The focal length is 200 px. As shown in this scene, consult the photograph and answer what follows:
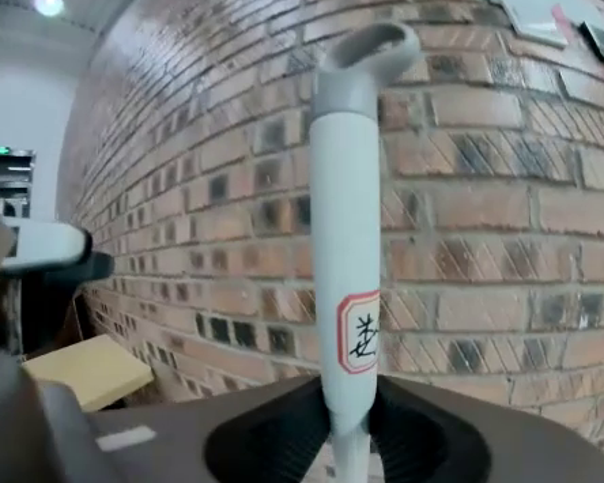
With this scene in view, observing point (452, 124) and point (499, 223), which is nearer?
point (499, 223)

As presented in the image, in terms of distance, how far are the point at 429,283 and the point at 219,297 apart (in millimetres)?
328

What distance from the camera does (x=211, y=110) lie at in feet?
1.19

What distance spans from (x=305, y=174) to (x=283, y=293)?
0.16 m

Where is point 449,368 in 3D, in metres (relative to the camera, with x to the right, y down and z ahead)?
(0.176, 0.153, 0.178)

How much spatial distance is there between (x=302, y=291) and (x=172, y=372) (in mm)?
500

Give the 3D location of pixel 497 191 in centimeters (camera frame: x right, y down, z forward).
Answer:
(20.4, -6.5, 16.1)

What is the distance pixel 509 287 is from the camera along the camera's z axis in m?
0.15

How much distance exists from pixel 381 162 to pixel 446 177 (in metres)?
0.08

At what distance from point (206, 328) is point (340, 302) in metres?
0.40

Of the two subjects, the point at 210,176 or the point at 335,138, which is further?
the point at 210,176

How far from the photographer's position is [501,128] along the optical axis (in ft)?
0.51

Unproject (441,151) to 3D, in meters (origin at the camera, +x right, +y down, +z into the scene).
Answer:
(0.148, -0.107, 0.191)

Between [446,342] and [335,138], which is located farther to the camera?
[446,342]

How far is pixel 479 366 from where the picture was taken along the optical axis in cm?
15.9

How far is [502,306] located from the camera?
0.502 feet

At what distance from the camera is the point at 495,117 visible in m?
0.16

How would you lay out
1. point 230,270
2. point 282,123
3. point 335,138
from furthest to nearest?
point 230,270, point 282,123, point 335,138

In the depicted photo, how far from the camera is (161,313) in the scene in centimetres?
46.1

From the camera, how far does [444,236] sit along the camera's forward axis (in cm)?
19.0

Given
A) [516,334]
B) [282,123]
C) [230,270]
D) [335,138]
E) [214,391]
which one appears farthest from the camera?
[214,391]

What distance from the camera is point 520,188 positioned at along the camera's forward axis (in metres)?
0.15

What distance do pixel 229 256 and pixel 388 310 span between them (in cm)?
25.4
